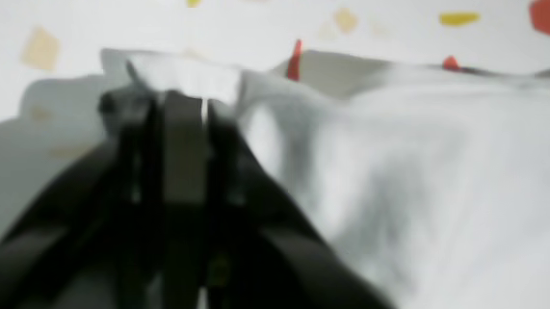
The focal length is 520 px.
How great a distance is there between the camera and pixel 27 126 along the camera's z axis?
113mm

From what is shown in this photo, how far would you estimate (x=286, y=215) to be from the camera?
8.5 cm

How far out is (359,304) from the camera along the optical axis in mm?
68

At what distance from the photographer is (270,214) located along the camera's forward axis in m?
0.085

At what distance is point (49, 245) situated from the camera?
7.0 centimetres

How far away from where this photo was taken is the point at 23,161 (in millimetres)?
111

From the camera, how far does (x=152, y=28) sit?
0.137 meters

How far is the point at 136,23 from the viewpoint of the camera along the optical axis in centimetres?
13.5

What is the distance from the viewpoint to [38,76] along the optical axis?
0.117m

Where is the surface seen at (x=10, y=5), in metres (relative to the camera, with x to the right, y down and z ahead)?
(-0.062, -0.035, 0.115)
